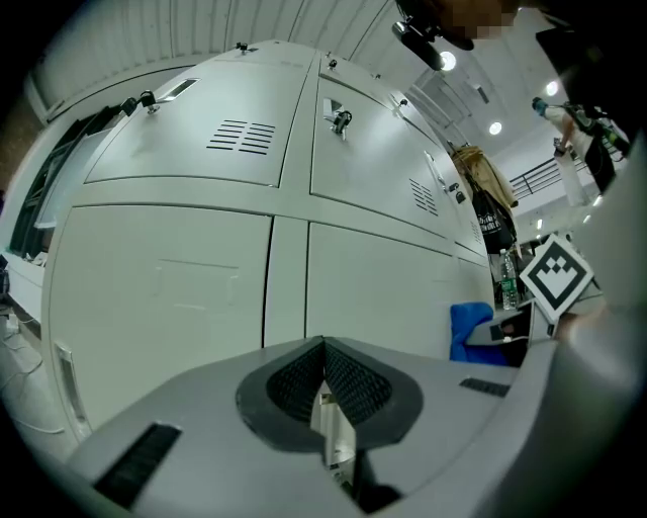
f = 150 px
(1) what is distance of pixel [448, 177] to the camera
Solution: About 35 cm.
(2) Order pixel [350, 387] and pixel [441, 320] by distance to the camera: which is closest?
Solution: Pixel [350, 387].
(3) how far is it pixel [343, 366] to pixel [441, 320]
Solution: About 18 cm.
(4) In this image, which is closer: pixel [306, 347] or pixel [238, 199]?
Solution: Pixel [306, 347].
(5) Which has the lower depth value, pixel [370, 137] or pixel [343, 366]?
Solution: Pixel [343, 366].
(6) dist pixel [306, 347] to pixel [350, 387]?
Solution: About 4 cm.
